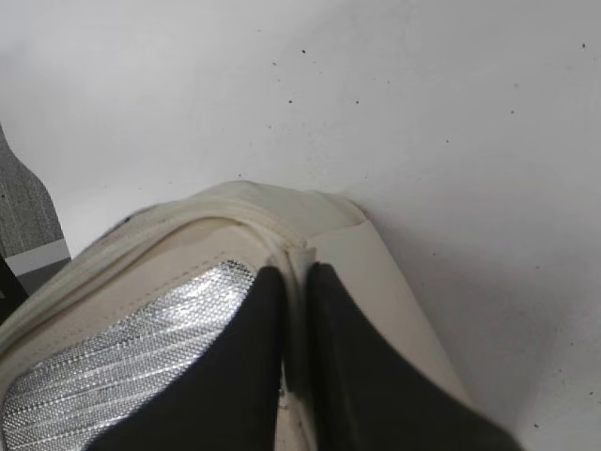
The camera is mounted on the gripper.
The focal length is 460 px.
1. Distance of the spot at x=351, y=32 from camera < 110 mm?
no
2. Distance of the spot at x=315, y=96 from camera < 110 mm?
no
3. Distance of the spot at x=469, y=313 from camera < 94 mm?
no
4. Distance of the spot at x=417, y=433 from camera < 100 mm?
yes
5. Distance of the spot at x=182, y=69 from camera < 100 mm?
no
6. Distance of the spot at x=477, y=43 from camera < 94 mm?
no
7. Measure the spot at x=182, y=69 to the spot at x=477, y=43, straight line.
171 mm
